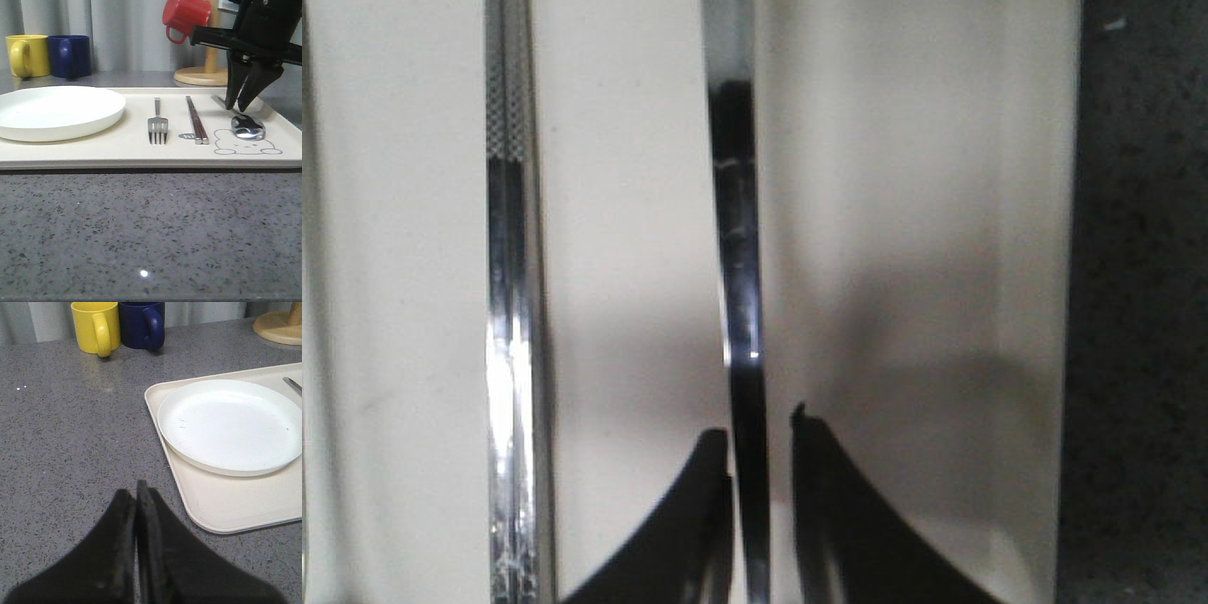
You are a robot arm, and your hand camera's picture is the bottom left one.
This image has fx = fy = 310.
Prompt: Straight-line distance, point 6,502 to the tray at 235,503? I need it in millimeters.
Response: The distance is about 242 millimeters.

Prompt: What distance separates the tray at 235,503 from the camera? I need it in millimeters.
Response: Approximately 325 millimeters.

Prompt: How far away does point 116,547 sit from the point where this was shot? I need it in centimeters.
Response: Roughly 7.9 centimeters from the viewpoint.

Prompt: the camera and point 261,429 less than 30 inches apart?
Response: yes

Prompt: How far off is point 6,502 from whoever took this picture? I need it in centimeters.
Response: Around 33.0 centimeters.

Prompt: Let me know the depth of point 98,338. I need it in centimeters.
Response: Roughly 52.2 centimeters.

